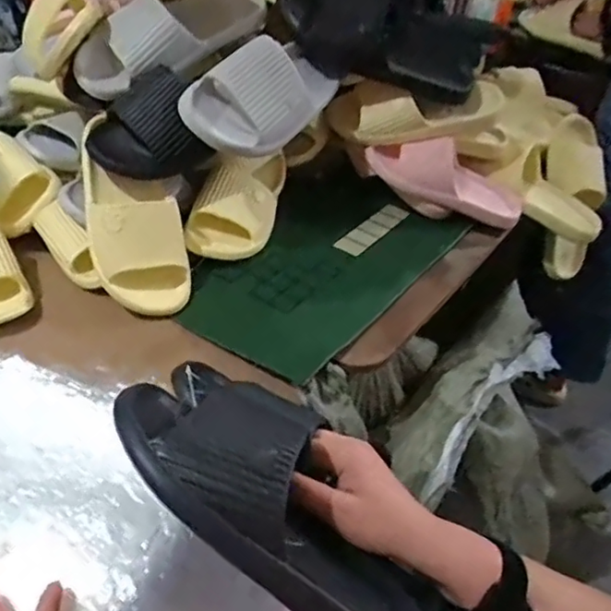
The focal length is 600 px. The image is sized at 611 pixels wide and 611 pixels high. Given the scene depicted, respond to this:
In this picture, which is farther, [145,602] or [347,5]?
[347,5]

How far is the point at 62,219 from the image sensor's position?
73.9 cm

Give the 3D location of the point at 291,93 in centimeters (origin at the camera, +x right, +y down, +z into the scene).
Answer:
(-1.7, -25.0, 70.5)

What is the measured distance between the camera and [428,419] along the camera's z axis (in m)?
0.733

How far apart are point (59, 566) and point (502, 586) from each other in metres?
0.335

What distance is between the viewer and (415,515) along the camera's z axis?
444 millimetres

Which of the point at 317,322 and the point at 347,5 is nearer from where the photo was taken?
the point at 317,322

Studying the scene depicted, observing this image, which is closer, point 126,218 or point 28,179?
point 126,218

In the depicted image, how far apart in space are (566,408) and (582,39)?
92.5cm

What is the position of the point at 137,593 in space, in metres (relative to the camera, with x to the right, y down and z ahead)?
(-0.127, 0.217, 0.451)

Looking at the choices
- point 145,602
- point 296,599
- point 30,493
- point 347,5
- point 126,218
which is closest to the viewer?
point 296,599

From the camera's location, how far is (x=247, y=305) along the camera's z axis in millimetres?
736

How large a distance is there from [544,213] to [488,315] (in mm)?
195

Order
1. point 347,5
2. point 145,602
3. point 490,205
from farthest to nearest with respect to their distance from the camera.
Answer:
point 490,205 → point 347,5 → point 145,602

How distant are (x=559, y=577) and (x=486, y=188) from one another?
2.046 feet

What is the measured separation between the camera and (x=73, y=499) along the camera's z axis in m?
0.500

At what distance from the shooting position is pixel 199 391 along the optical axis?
49.8cm

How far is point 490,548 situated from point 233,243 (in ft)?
1.574

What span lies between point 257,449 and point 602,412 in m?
1.457

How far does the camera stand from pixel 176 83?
0.754 metres

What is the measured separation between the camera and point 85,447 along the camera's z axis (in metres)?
0.533

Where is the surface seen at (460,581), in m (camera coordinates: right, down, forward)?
(0.113, 0.201, 0.434)

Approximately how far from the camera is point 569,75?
150.2 centimetres
